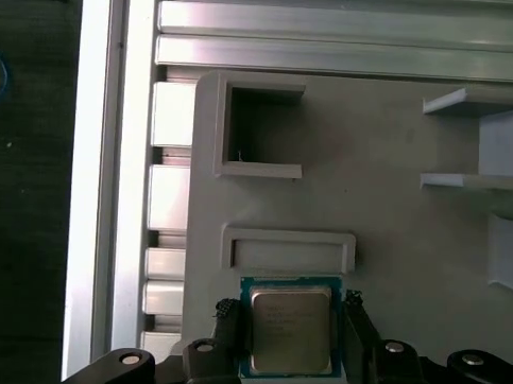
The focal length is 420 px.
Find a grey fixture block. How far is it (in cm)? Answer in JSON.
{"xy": [511, 117], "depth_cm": 17.5}
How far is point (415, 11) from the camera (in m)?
0.210
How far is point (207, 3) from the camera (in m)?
0.207
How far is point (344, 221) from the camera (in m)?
0.197
